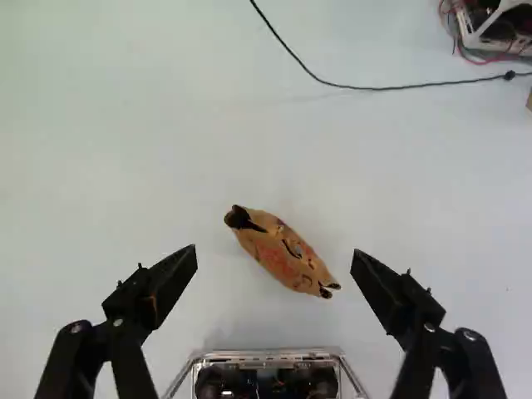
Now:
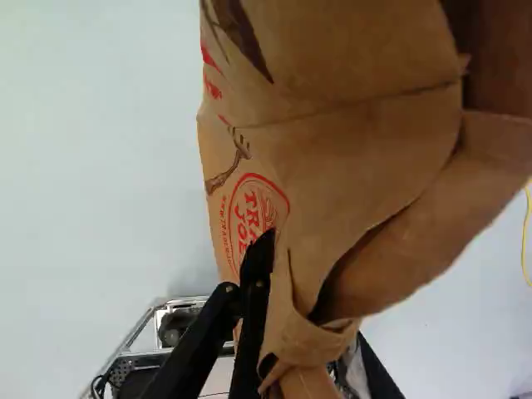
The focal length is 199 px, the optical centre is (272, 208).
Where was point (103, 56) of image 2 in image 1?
[173, 143]
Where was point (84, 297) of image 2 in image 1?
hidden
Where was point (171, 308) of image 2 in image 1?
[207, 362]
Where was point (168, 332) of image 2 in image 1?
[204, 388]
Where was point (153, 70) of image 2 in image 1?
[208, 150]
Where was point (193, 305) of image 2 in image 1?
[228, 360]
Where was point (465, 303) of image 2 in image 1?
out of view
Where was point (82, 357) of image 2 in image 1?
out of view
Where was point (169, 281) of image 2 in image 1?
[207, 332]
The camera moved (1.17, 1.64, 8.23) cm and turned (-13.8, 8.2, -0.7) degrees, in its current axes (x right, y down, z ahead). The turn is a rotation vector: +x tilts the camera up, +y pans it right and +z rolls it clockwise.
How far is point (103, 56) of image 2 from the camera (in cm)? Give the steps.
In image 1: (173, 143)
Lens distortion: too large to triangulate
Depth ≈ 69.2 cm
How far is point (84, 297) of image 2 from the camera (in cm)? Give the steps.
In image 1: hidden, so can't triangulate
Depth ≈ 72.7 cm
